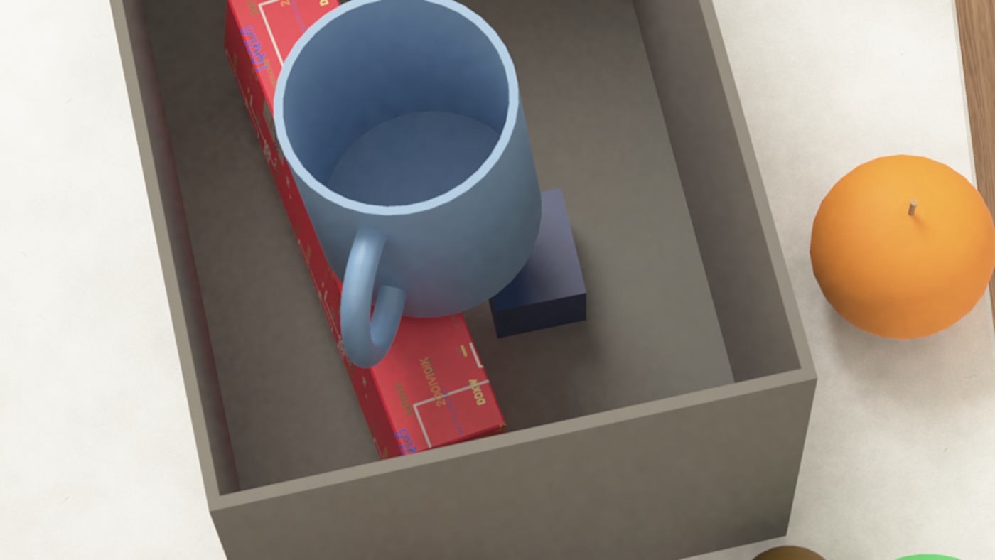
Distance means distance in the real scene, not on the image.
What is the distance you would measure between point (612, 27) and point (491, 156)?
0.720 ft

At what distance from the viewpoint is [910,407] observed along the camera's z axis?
45.81 inches

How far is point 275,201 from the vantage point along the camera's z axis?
3.936 feet

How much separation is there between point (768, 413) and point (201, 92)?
316 millimetres

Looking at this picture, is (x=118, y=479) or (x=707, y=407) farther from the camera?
(x=118, y=479)

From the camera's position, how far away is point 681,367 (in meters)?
1.169

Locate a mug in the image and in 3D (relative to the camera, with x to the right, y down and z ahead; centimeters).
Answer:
(404, 143), at (-3.4, -5.0, 112.6)

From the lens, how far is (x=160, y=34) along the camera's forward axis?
1.229 metres

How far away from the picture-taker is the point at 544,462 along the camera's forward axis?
3.299 ft

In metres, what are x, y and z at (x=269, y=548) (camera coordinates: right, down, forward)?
(-0.076, 0.090, 1.025)

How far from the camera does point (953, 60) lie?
1218mm

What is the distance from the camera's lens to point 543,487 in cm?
102.9

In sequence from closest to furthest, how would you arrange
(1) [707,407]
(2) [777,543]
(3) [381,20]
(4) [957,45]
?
(1) [707,407]
(3) [381,20]
(2) [777,543]
(4) [957,45]

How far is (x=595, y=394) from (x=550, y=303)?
41mm

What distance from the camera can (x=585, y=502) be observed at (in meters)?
1.054

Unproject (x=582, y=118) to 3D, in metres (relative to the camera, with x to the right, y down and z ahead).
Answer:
(0.033, -0.064, 1.210)

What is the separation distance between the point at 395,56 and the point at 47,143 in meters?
0.194

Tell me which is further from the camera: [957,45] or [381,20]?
[957,45]
